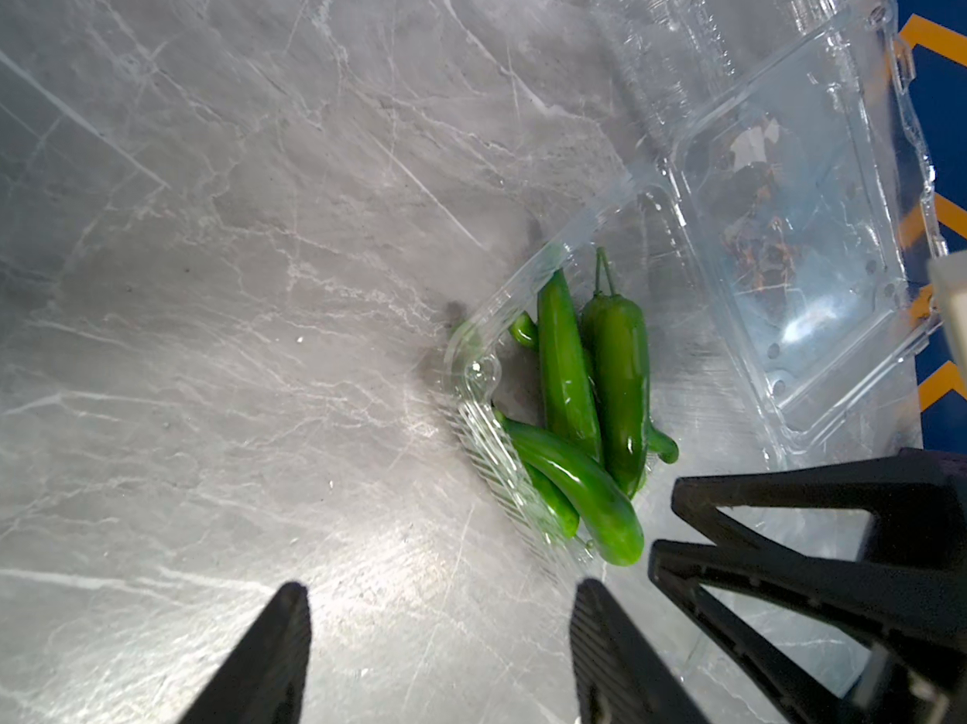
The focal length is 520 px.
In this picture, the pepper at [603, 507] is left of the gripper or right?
right
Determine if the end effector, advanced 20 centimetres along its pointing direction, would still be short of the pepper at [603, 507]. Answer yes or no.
no
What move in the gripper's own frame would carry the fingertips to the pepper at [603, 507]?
right by 6.4 centimetres; down by 7.3 centimetres; forward by 9.3 centimetres
